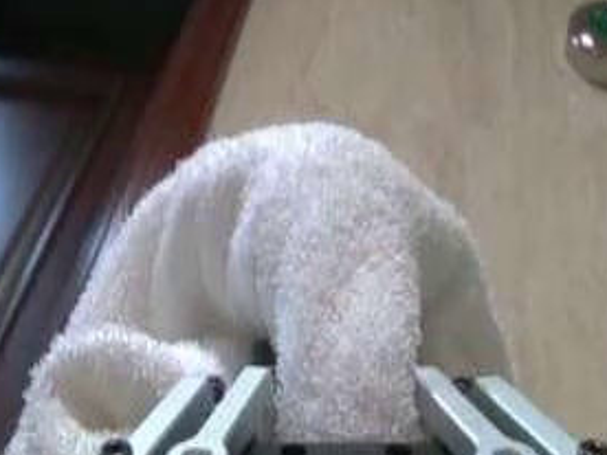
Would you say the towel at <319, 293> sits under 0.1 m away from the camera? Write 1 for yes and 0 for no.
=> 0
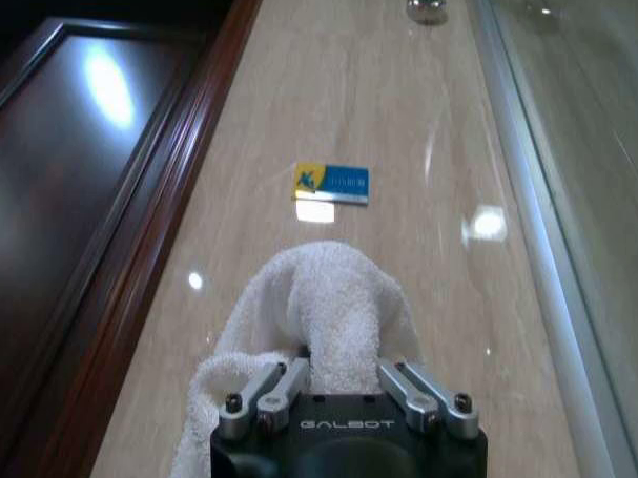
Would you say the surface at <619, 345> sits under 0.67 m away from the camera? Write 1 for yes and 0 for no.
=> 1
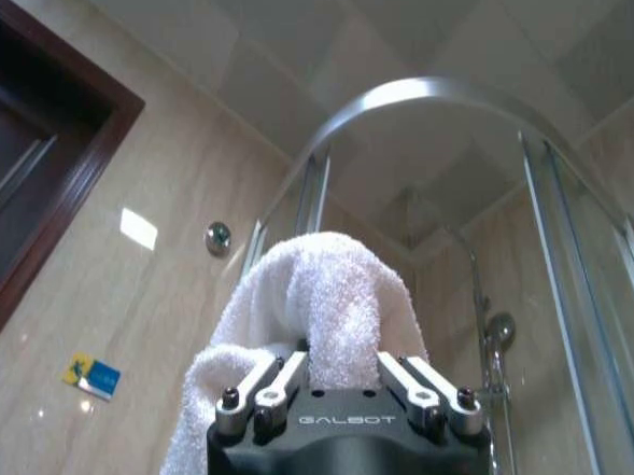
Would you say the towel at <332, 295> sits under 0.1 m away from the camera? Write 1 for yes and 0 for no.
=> 0
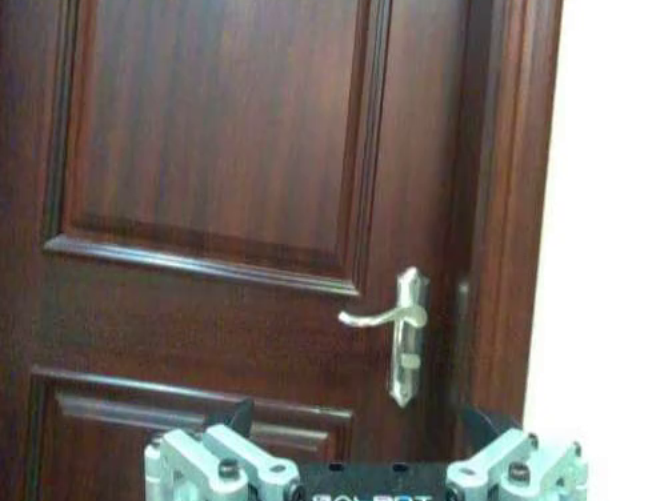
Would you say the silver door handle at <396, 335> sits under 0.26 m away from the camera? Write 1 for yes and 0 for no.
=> 0
